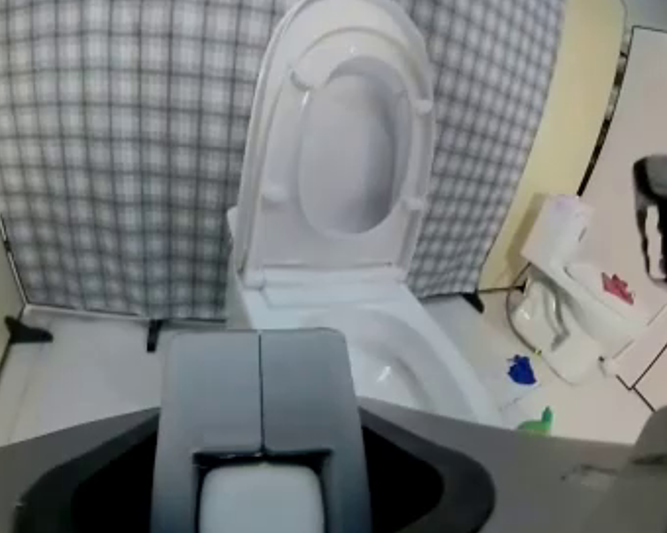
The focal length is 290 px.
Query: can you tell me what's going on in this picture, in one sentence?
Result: a gripper is in front of a white toilet with its lid up, with a grey plaid fabric screen behind it, another white toilet off to the right, and a few small colorful things around.
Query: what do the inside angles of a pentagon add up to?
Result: 540 degrees
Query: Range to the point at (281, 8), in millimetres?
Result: 507
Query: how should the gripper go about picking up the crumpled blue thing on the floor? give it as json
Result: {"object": "crumpled blue thing", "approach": "from above", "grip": "pinch a raised part gently", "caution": "lift slowly and avoid bumping the nearby fixtures"}
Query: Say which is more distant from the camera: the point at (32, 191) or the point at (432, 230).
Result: point at (432, 230)
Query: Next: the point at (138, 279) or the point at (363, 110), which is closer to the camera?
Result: point at (363, 110)
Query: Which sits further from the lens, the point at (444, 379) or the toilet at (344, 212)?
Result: toilet at (344, 212)
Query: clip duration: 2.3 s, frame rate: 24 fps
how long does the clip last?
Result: the clip lasts 2.3 seconds.
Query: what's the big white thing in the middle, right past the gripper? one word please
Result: toilet
